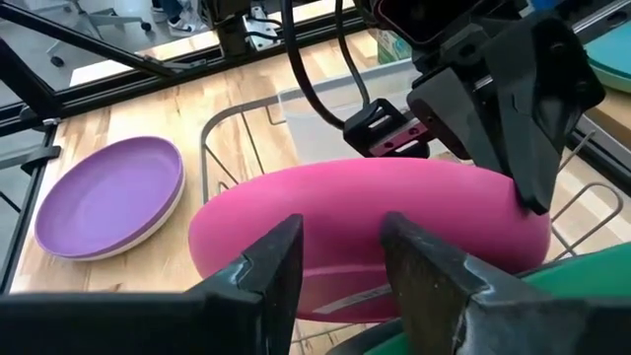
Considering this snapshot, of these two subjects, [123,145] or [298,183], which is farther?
[123,145]

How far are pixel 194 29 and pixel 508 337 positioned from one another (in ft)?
8.448

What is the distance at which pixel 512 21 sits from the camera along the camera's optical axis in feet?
0.500

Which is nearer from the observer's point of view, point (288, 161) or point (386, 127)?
point (386, 127)

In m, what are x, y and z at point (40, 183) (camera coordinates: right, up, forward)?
(-0.424, -0.013, 0.494)

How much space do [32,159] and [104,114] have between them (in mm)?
131

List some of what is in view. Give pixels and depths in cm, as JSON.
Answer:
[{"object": "pink plate", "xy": [365, 232], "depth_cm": 10.9}]

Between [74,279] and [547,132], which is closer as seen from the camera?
[547,132]

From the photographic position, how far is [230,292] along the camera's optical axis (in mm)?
58

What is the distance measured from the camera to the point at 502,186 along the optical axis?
0.385 ft

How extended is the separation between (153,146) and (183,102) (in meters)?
0.140

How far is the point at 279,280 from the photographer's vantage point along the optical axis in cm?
6.7

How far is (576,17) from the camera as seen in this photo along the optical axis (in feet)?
0.463

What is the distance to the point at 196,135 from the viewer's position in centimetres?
51.9

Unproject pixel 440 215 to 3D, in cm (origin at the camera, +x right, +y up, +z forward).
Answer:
(4.3, -1.4, 11.0)

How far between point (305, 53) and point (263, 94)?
0.136 meters

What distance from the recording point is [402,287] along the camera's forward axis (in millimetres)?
92

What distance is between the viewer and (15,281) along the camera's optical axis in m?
0.389
